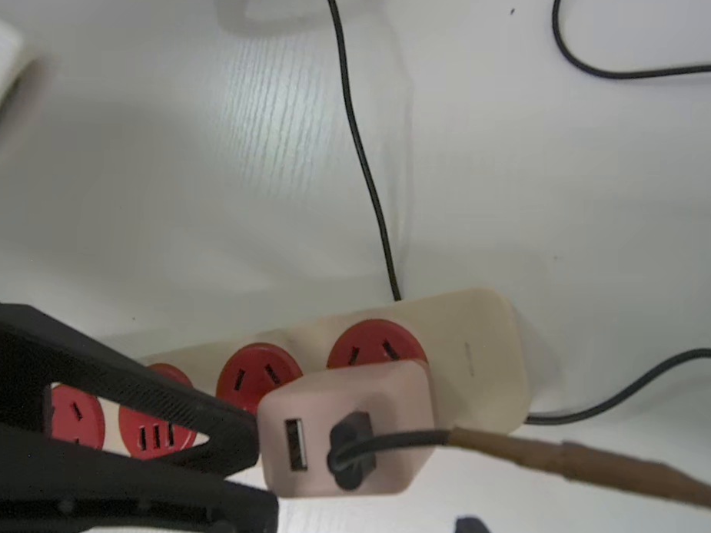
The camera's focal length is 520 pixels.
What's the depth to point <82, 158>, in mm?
272 mm.

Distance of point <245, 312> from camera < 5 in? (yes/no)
No.

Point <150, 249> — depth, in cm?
Point <150, 249> sits about 25.3 cm away.

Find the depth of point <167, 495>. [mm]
Roughly 110 mm from the viewpoint.

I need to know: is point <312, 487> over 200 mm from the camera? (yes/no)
No.

